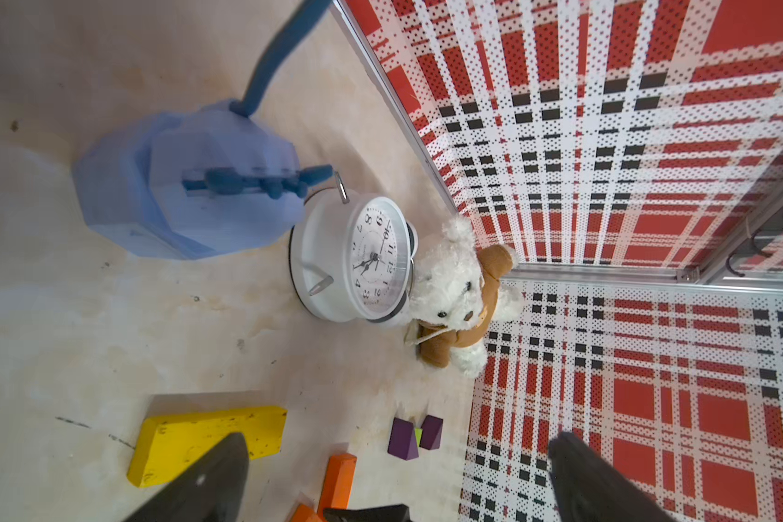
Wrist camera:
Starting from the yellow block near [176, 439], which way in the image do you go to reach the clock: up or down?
up
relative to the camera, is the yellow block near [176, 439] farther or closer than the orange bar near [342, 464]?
closer
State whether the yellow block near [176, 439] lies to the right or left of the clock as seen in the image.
left
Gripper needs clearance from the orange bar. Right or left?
right
